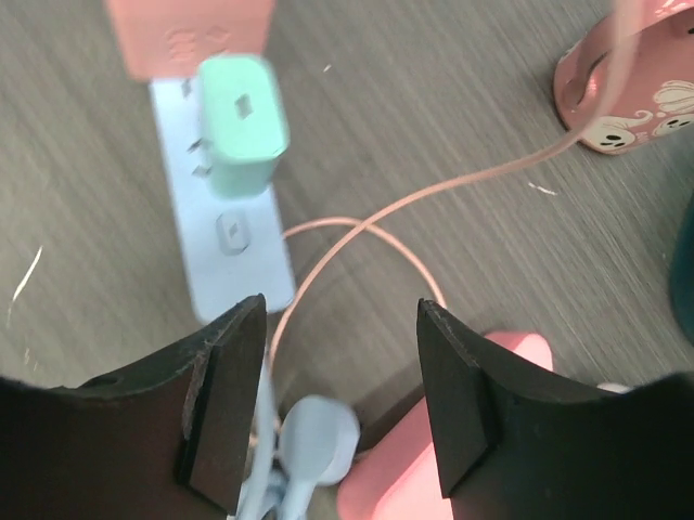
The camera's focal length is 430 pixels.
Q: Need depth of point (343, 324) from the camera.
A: 22.6 cm, roughly.
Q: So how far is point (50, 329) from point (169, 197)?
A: Somewhere around 7.9 cm.
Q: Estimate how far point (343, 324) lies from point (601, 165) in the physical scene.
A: ~22.3 cm
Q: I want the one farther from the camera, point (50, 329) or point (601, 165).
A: Point (601, 165).
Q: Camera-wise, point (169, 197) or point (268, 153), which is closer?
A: I'd say point (268, 153).
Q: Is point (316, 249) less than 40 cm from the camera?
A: Yes.
